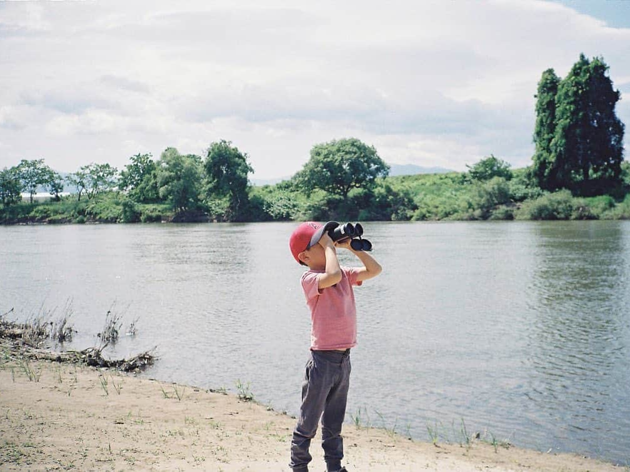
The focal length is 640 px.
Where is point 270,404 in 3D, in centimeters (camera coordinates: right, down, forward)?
(-58, 224, 854)

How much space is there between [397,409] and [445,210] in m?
60.8

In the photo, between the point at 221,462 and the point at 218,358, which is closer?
the point at 221,462

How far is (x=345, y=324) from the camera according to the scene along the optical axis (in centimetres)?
470

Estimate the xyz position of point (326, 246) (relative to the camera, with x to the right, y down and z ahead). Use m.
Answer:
(0.08, 0.08, 4.70)

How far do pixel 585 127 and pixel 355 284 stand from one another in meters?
64.2

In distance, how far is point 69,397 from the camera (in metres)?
7.46

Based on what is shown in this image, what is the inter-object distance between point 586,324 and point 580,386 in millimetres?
4720

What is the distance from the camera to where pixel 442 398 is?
28.8ft

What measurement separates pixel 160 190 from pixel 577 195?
1854 inches

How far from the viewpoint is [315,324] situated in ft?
15.6

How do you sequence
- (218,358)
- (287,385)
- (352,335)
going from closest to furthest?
(352,335) → (287,385) → (218,358)

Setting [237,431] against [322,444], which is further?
[237,431]

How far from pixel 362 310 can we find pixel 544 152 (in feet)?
180

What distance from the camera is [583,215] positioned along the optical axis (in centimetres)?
5709

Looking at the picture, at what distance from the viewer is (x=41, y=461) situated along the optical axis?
4863 mm

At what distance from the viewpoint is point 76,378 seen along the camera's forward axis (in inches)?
341

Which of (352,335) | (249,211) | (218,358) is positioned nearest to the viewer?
(352,335)

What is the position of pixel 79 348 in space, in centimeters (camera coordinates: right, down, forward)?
(-432, 206, 1186)

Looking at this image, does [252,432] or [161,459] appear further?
[252,432]

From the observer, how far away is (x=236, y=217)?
78717 mm

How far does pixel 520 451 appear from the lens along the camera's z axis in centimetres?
677

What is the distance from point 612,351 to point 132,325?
9.25m
